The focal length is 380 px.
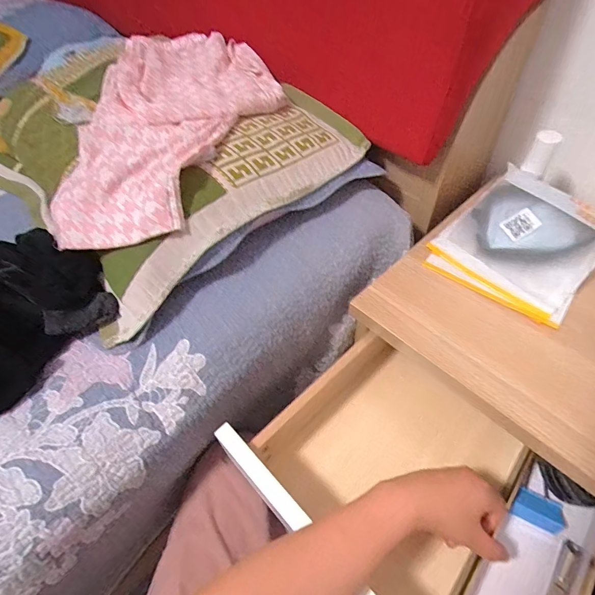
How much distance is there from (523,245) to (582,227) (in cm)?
6.6

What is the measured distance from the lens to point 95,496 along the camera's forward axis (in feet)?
1.210

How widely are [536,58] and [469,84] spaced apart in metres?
0.169

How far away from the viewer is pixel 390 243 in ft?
1.810

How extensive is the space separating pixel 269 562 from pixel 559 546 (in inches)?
13.23

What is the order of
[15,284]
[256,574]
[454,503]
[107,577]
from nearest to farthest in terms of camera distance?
[256,574]
[454,503]
[15,284]
[107,577]

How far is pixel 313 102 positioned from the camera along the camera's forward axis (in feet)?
1.922

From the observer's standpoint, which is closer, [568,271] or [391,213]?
[568,271]

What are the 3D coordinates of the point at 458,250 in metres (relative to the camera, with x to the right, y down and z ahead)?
(0.221, -0.065, 0.518)

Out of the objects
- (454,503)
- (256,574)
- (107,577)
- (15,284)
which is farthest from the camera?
(107,577)

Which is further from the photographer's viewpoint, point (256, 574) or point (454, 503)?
point (454, 503)

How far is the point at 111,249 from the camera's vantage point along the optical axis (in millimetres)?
434

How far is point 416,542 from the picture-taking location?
0.423m

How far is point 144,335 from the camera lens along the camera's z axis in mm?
438

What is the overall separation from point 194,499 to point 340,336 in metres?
0.287

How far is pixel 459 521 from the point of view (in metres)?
0.348

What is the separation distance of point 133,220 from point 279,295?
195 millimetres

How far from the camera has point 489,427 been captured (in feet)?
1.629

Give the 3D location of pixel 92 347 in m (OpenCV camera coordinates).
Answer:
(-0.239, 0.058, 0.437)

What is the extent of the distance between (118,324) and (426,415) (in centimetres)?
41.3

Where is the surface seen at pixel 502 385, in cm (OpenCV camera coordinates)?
(22.7, 9.8, 41.8)

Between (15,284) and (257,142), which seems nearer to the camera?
(15,284)

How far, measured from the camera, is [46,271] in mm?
452
